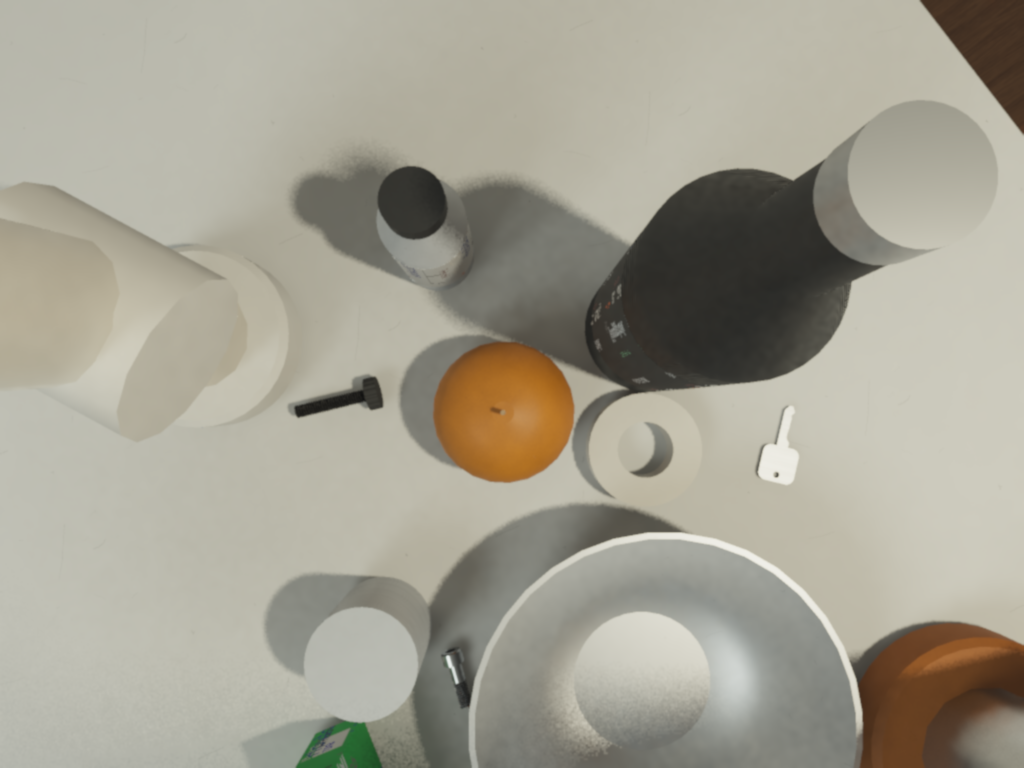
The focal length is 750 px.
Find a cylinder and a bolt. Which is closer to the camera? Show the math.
Cylinder: at (369, 650), depth ≈ 37.8 cm
Bolt: at (347, 399), depth ≈ 43.5 cm
Comparison: 37.8 < 43.5
Answer: cylinder
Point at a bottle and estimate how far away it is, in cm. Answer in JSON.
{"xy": [780, 253], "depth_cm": 19.1}
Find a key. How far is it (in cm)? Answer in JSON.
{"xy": [779, 455], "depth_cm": 44.5}
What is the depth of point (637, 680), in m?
0.440
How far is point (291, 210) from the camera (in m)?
0.452
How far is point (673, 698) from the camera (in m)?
0.440
